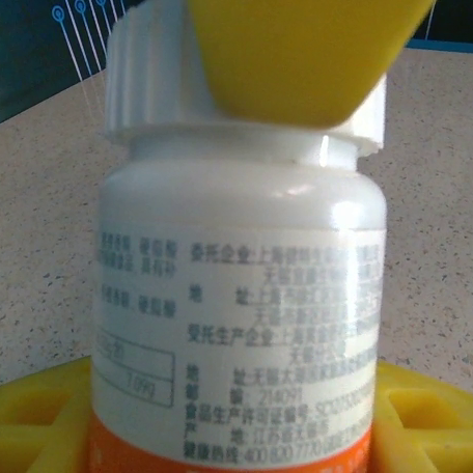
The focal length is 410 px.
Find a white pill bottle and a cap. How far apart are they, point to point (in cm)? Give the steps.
White pill bottle: at (240, 237), depth ≈ 4.8 cm
Cap: at (157, 89), depth ≈ 5.0 cm
Gap in the image plane ≈ 2.1 cm
Depth gap = 5.0 - 4.8 = 0.2 cm
Straight-line distance = sqrt(gap in the image plane^2 + depth gap^2) = sqrt(2.1^2 + 0.2^2) = 2.1 cm
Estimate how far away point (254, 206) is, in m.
0.05
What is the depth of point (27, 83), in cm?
49.1
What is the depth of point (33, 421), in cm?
6.8
